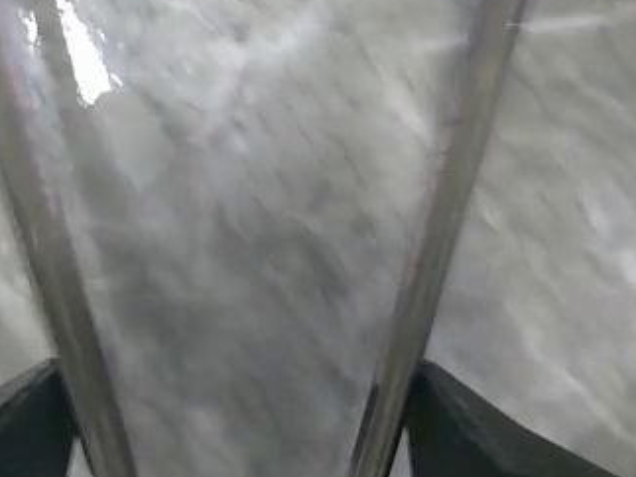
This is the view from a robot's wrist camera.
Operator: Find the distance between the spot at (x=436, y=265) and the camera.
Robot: about 15.4 centimeters
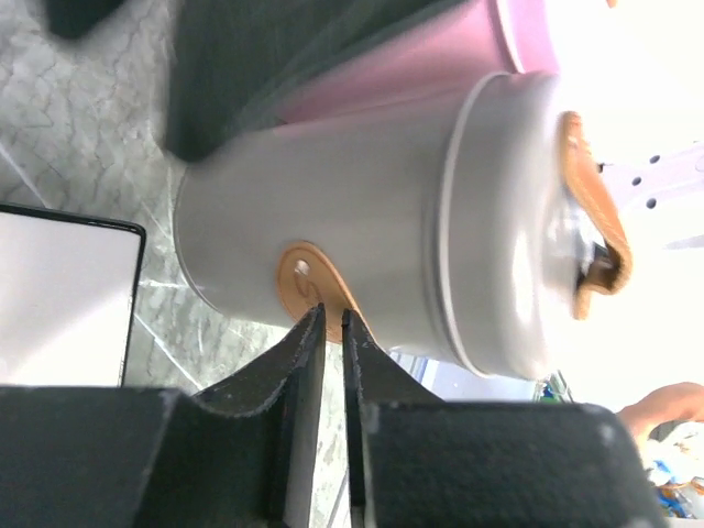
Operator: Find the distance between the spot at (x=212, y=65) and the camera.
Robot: about 7.7 centimeters
